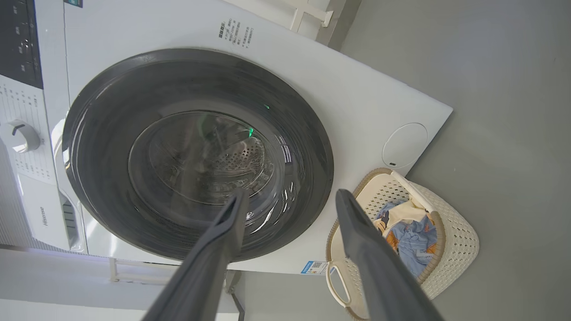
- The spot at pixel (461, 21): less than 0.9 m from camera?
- yes
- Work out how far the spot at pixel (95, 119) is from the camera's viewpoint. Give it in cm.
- Its depth is about 32.5 cm.
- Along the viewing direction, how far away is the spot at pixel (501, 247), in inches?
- 13.3 in or so.
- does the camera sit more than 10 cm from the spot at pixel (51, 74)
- yes
